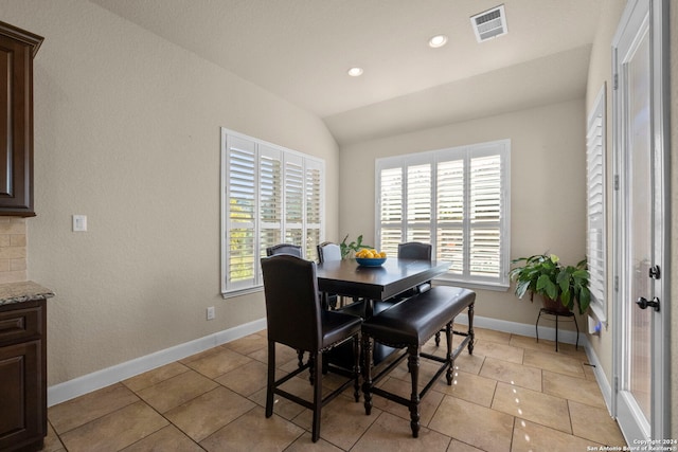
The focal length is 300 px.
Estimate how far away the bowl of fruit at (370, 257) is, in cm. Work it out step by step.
Edge pixels: (355, 258), (386, 258)
Actual size ≈ 28.2 cm
Size in the image = 386 − 355 = 31 px
Depth = focal length × actual size ÷ size in the image = 300 × 28.2 ÷ 31 = 272.9 cm
